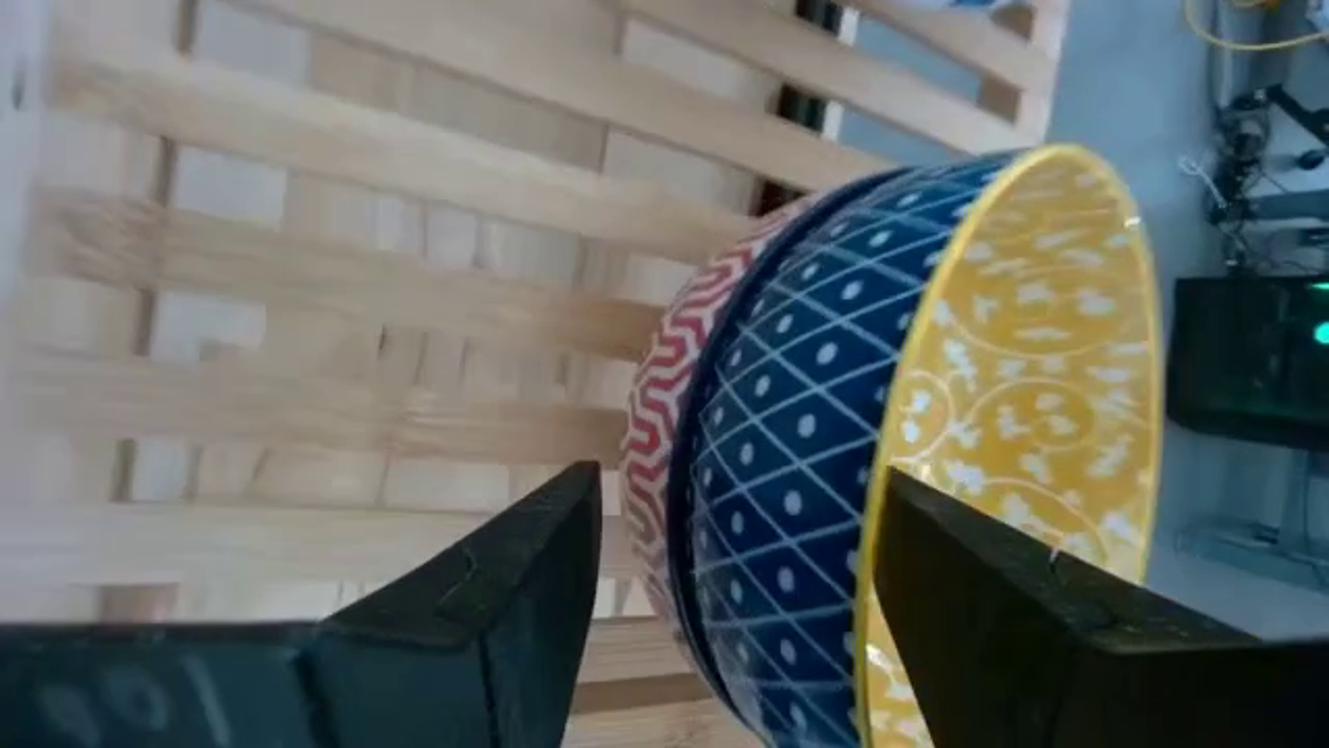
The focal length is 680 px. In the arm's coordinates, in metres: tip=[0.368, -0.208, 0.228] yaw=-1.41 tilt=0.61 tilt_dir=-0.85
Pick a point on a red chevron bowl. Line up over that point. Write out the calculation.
Red chevron bowl: pixel (680, 335)
Where the gripper would land: (739, 493)
Gap right in the image: about -0.002 m
Gap up in the image: about 0.026 m
Image right, in the arm's axes = (cos(yaw), sin(yaw)) = (cos(-1.41), sin(-1.41)) = (0.160, -0.987)
Image up, in the arm's axes = (-sin(yaw), cos(yaw)) = (0.987, 0.160)
Move = gap right * image right + gap up * image up = -0.002 * (0.160, -0.987) + 0.026 * (0.987, 0.160) = (0.025, 0.006) m
New position = tip + move = (0.368, -0.208) + (0.025, 0.006) = (0.393, -0.202) m
Length of the move = sqrt(0.025^2 + 0.006^2) = 0.026 m
Lined up to begin with (within 0.02 m)? 0.026 >= 0.02, so no
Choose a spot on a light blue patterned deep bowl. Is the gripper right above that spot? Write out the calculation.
Light blue patterned deep bowl: pixel (796, 366)
Where the gripper would land: (739, 493)
Gap right in the image: about 0.000 m
Gap up in the image: about 0.020 m
Image right, in the arm's axes = (cos(yaw), sin(yaw)) = (cos(-1.41), sin(-1.41)) = (0.160, -0.987)
Image up, in the arm's axes = (-sin(yaw), cos(yaw)) = (0.987, 0.160)
Move = gap right * image right + gap up * image up = 0.000 * (0.160, -0.987) + 0.020 * (0.987, 0.160) = (0.020, 0.003) m
New position = tip + move = (0.368, -0.208) + (0.020, 0.003) = (0.388, -0.205) m
Length of the move = sqrt(0.020^2 + 0.003^2) = 0.02022 m
Lined up (within 0.02 m)? 0.02022 >= 0.02, so no
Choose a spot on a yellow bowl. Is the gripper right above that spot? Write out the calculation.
Yellow bowl: pixel (1022, 424)
Where the gripper would land: (739, 493)
Gap right in the image: about 0.094 m
Gap up in the image: about 0.004 m
Image right, in the arm's axes = (cos(yaw), sin(yaw)) = (cos(-1.41), sin(-1.41)) = (0.160, -0.987)
Image up, in the arm's axes = (-sin(yaw), cos(yaw)) = (0.987, 0.160)
Move = gap right * image right + gap up * image up = 0.094 * (0.160, -0.987) + 0.004 * (0.987, 0.160) = (0.019, -0.092) m
New position = tip + move = (0.368, -0.208) + (0.019, -0.092) = (0.387, -0.300) m
Length of the move = sqrt(0.019^2 + (-0.092)^2) = 0.094 m
Lined up (within 0.02 m)? 0.094 >= 0.02, so no
